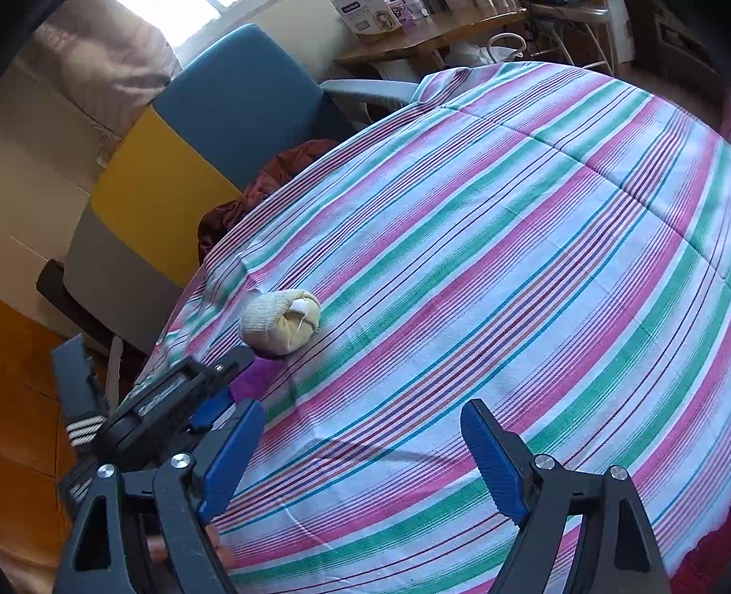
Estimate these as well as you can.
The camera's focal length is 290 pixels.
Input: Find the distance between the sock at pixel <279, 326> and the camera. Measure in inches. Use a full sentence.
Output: The z-distance from the camera to the sock at pixel <279, 326> is 8.6 in.
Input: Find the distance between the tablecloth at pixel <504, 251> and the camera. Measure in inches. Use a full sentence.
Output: The z-distance from the camera to the tablecloth at pixel <504, 251> is 7.6 in.
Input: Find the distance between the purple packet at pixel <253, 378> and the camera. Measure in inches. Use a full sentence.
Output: The z-distance from the camera to the purple packet at pixel <253, 378> is 9.3 in.
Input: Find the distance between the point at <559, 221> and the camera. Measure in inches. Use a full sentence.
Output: The z-distance from the camera to the point at <559, 221> is 7.0 in.
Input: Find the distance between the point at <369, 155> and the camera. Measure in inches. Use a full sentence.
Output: The z-distance from the camera to the point at <369, 155> is 13.3 in.
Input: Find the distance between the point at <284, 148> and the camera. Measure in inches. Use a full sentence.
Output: The z-distance from the camera to the point at <284, 148> is 28.5 in.
